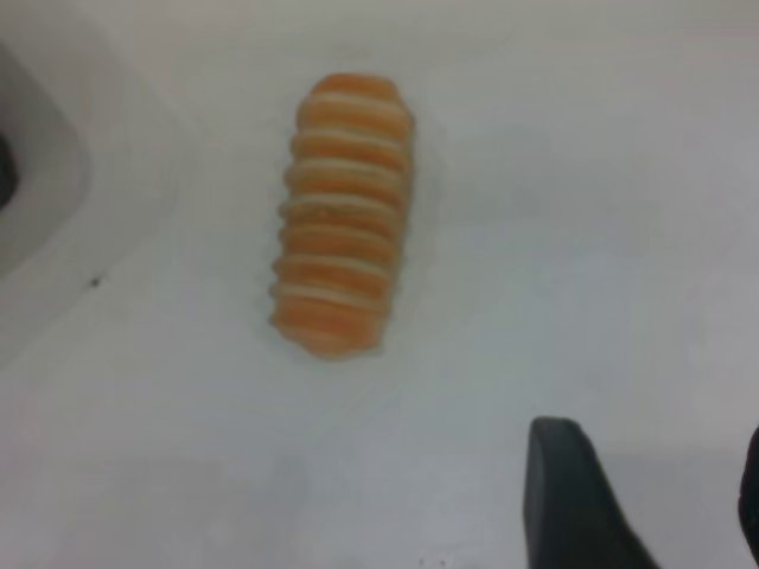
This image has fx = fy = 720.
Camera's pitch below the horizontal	72 deg
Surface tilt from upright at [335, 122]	82 deg
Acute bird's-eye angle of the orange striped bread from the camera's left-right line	84 deg
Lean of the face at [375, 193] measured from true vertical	62 deg
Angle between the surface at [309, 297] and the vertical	76 deg
